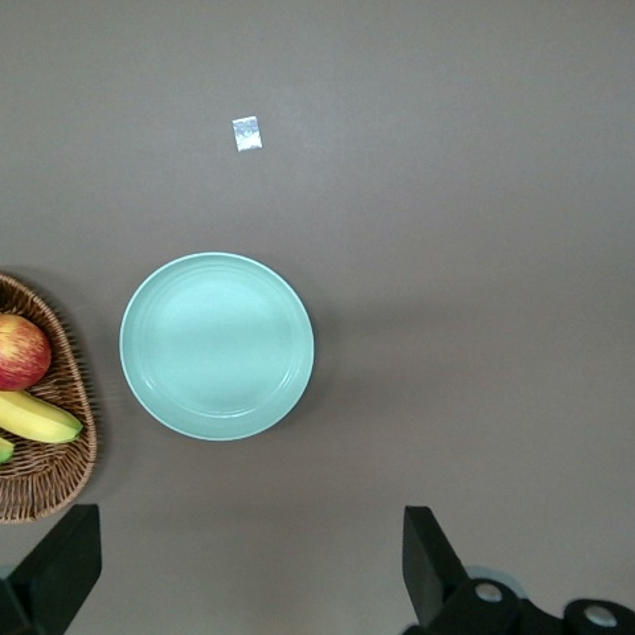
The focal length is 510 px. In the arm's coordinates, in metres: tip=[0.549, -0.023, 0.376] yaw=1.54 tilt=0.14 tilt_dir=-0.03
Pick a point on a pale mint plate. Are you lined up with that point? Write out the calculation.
Pale mint plate: pixel (216, 331)
Where the gripper would land: (275, 300)
Gap right in the picture ≈ -0.063 m
Gap up in the picture ≈ -0.032 m
Picture right, in the arm's axes = (cos(yaw), sin(yaw)) = (cos(1.54), sin(1.54)) = (0.031, 1.000)
Picture up, in the arm's axes = (-sin(yaw), cos(yaw)) = (-1.000, 0.031)
Move = gap right × picture right + gap up × picture up = -0.063 × (0.031, 1.000) + (-0.032) × (-1.000, 0.031) = (0.030, -0.064) m
Goal = tip + move = (0.549, -0.023) + (0.030, -0.064) = (0.579, -0.087) m
Length of the move = √(0.030² + (-0.064)²) = 0.071 m
Lined up (within 0.02 m)? 0.071 ≥ 0.02, so no
